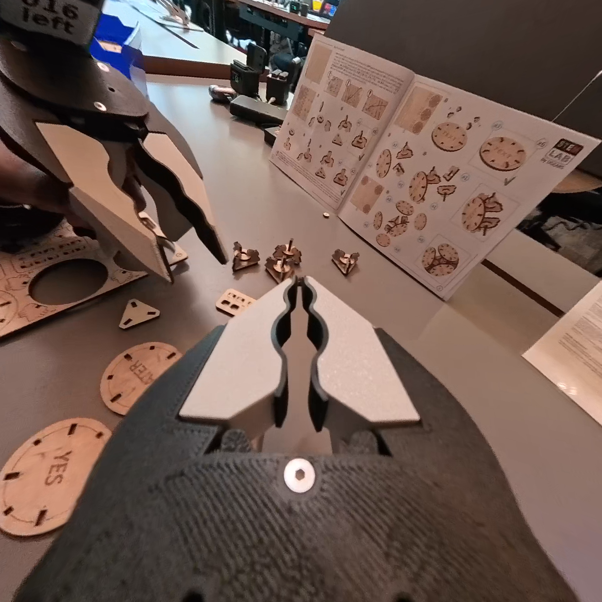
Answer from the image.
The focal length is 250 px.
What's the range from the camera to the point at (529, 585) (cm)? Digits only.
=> 3.8
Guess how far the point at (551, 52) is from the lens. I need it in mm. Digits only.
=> 220
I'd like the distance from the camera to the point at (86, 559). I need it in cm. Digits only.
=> 4.0
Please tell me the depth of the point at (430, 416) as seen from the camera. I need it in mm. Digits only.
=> 65
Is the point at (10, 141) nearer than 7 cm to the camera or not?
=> nope
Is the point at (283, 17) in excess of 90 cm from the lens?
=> yep
